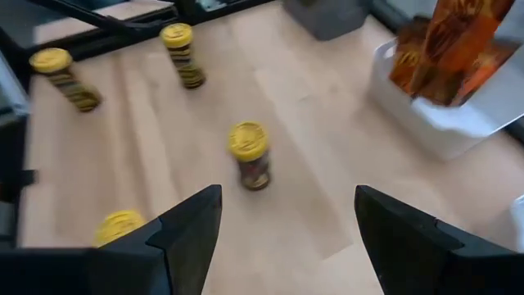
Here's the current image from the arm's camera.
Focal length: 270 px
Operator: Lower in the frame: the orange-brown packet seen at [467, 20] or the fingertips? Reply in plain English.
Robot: In the frame, the fingertips appear lower than the orange-brown packet seen at [467, 20].
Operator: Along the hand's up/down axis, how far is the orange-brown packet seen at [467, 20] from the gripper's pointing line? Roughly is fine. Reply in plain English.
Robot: To line the gripper up with the orange-brown packet seen at [467, 20] in its own frame, it must move 77 mm up.
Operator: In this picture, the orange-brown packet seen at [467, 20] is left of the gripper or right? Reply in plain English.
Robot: Measured against the claw, the orange-brown packet seen at [467, 20] lies right.
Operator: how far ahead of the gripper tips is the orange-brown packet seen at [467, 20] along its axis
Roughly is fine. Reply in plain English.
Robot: Along where the gripper points, the separation between its tips and the orange-brown packet seen at [467, 20] is 130 mm.
